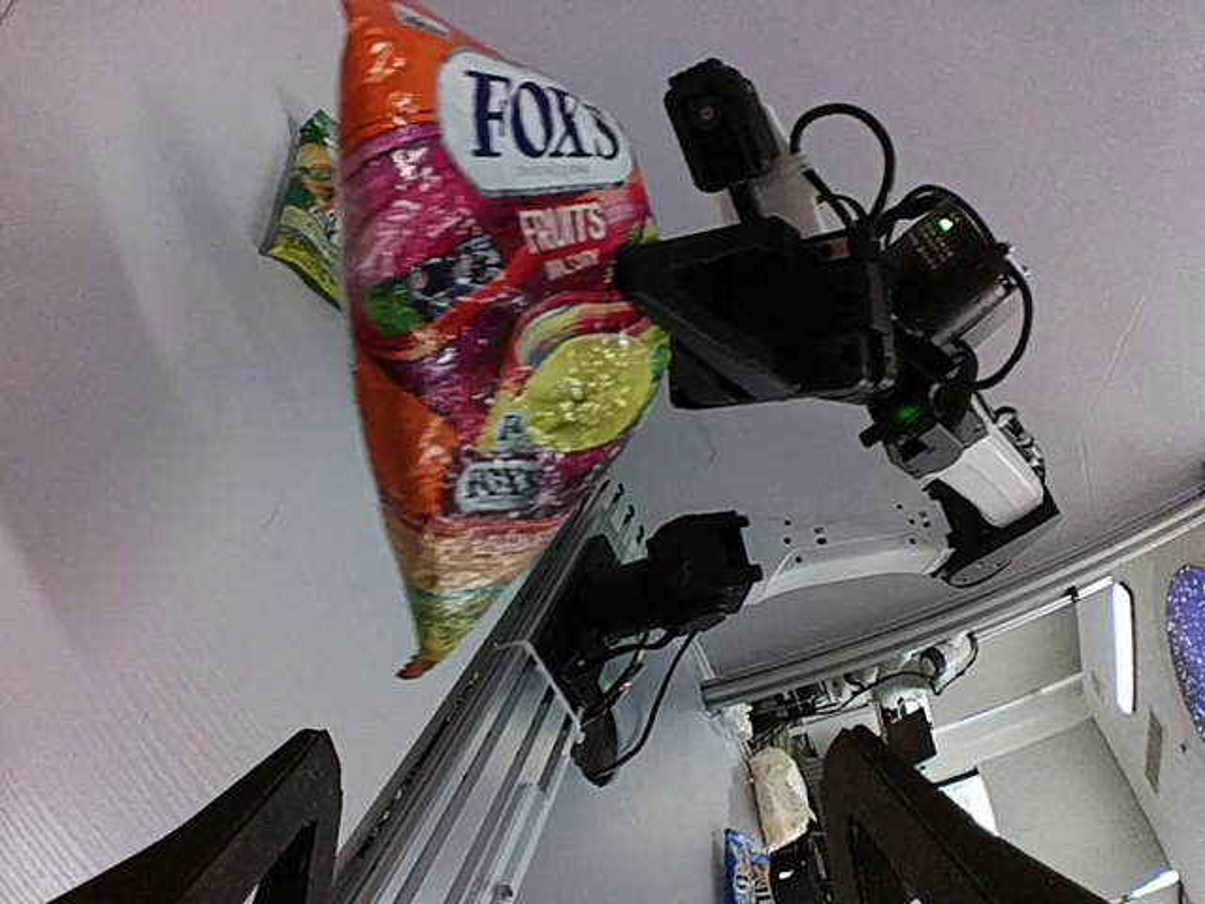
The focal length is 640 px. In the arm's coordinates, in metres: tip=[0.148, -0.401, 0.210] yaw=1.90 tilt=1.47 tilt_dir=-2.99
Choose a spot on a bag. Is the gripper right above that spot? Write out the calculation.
Bag: pixel (492, 189)
Going straight down, the gripper lands at: (79, 808)
Gap right in the picture ≈ -0.063 m, ignoring height (the point only appears right of the landing spot because of the viewpoint)
Gap up in the picture ≈ 0.103 m
Picture right, in the arm's axes = (cos(yaw), sin(yaw)) = (cos(1.90), sin(1.90)) = (-0.323, 0.946)
Picture up, in the arm's axes = (-sin(yaw), cos(yaw)) = (-0.946, -0.323)
Move = gap right × picture right + gap up × picture up = -0.063 × (-0.323, 0.946) + 0.103 × (-0.946, -0.323) = (-0.077, -0.093) m
Goal = tip + move = (0.148, -0.401) + (-0.077, -0.093) = (0.071, -0.494) m
Distance to move = √((-0.077)² + (-0.093)²) = 0.121 m
Lined up (within 0.02 m)? 0.121 ≥ 0.02, so no
